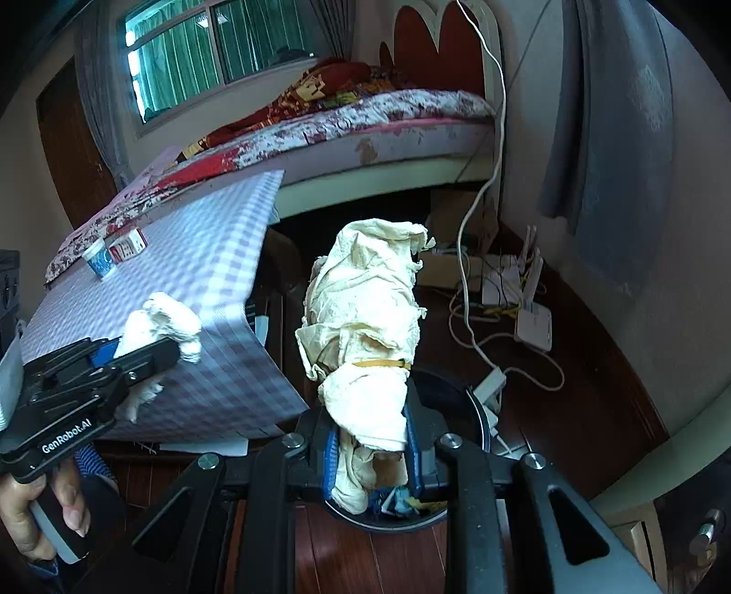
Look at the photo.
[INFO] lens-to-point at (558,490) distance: 5 centimetres
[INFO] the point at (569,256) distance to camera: 63 centimetres
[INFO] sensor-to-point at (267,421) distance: 39 centimetres
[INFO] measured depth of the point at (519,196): 78 centimetres
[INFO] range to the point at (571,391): 53 centimetres
